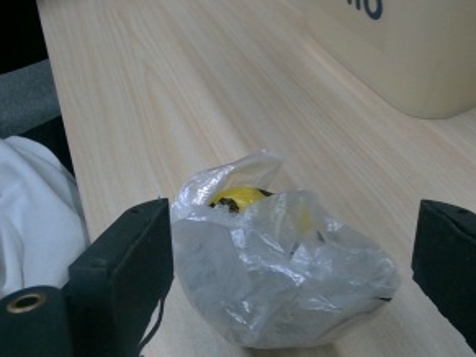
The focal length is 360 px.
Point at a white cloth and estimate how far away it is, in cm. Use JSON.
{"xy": [2, 238], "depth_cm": 21.5}
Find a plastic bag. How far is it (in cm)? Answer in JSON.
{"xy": [288, 279], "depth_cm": 10.5}
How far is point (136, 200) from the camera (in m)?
0.20
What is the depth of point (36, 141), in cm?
33.6
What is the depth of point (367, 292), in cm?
10.3
